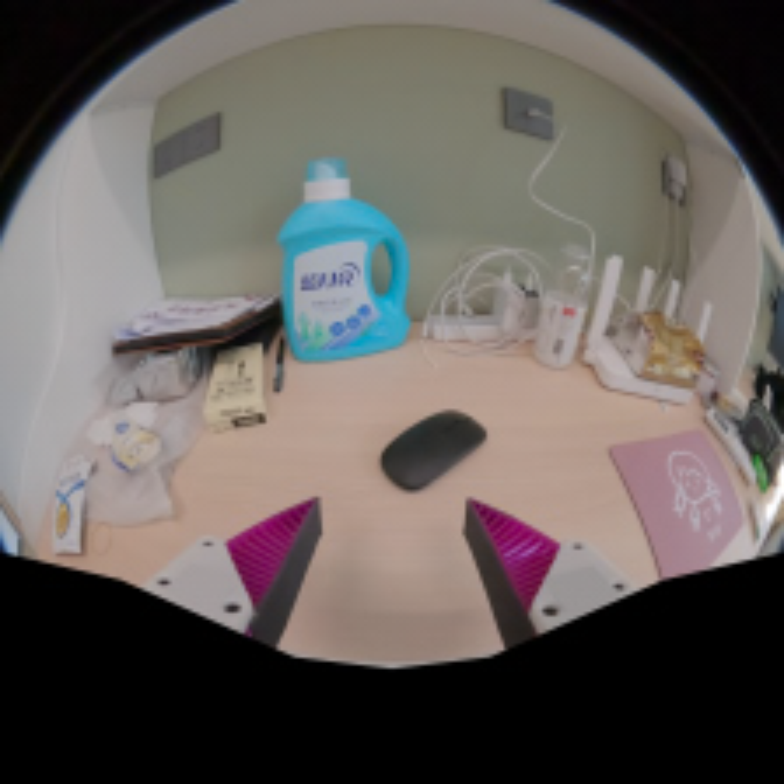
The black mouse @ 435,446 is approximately 53 mm in width.
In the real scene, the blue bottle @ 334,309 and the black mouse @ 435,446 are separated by 223 mm, point to point.
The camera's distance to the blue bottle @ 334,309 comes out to 384 mm.
